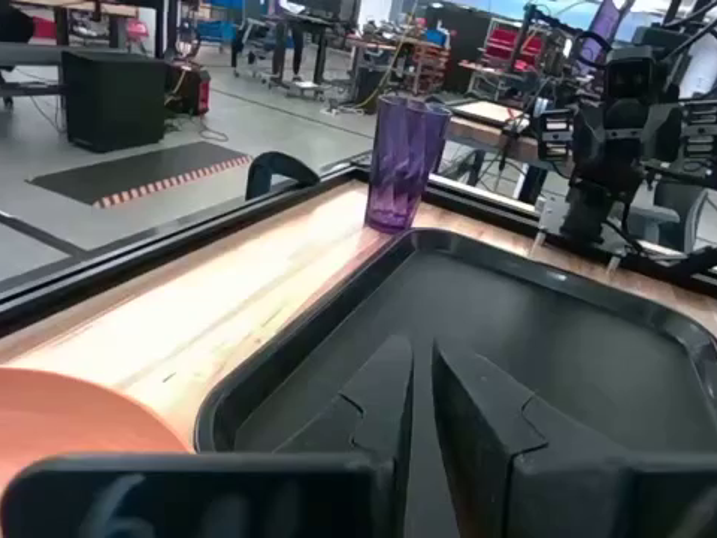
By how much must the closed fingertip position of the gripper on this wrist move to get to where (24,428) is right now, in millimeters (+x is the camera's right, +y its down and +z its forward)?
(-187, 62, 146)

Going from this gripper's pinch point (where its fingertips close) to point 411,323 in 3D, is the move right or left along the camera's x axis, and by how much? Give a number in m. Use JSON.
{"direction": "right", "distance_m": 0.033}

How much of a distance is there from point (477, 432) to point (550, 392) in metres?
0.35

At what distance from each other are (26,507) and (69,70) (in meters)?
3.41

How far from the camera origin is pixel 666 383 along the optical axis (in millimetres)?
423

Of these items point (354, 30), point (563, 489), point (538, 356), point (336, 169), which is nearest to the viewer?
point (563, 489)

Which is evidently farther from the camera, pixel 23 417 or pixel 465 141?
pixel 465 141

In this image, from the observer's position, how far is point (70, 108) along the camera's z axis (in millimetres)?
2918

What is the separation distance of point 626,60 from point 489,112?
134.8 cm

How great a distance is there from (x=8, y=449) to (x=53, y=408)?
0.086ft

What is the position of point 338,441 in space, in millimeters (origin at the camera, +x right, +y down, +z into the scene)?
(-2, 22, 60)

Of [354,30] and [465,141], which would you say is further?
[354,30]

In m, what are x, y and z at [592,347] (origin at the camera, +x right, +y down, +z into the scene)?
(0.227, 0.076, 0.457)

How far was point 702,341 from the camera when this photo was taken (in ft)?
1.58

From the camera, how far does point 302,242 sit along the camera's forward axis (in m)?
0.55

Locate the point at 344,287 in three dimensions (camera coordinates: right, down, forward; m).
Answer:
(-0.012, 0.017, 0.432)

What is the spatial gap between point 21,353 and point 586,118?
556 millimetres

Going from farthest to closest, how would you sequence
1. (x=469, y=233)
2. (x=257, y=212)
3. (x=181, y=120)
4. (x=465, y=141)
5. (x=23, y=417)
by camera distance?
(x=181, y=120), (x=465, y=141), (x=469, y=233), (x=257, y=212), (x=23, y=417)

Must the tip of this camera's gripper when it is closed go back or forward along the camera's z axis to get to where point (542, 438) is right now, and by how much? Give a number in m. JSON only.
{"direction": "back", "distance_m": 0.048}

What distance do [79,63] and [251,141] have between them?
1.16 meters

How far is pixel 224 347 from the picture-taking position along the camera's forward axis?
36.3cm

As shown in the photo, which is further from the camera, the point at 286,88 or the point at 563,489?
the point at 286,88

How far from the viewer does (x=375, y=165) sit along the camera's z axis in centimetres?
61.3

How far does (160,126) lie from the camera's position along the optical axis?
3.27m

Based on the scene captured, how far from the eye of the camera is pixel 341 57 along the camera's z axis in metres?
4.89

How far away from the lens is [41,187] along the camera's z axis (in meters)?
2.47

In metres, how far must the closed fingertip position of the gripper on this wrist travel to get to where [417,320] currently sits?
0.34
